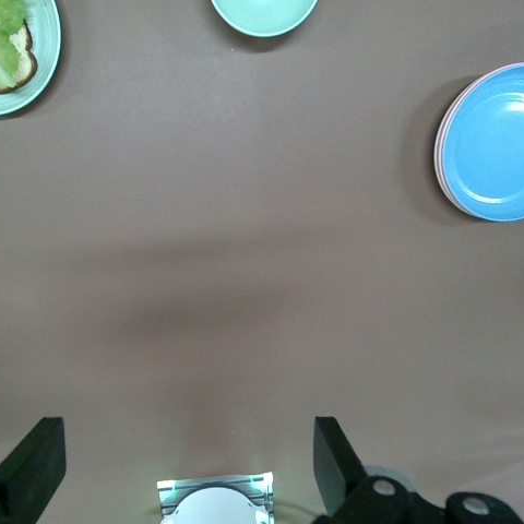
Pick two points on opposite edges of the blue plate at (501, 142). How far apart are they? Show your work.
Actual size ≈ 19.8 cm
Opposite edges: (499, 69), (499, 221)
Size in the image = 221 - 69 = 152 px
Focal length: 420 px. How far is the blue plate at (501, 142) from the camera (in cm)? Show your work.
Distance = focal length * actual size / size in the image = 420 * 19.8 / 152 = 54.7 cm
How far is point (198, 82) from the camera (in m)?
0.54
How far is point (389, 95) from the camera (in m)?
0.56
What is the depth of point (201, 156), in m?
0.56
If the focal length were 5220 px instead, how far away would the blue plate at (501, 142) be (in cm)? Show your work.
Distance = focal length * actual size / size in the image = 5220 * 19.8 / 152 = 680.0 cm
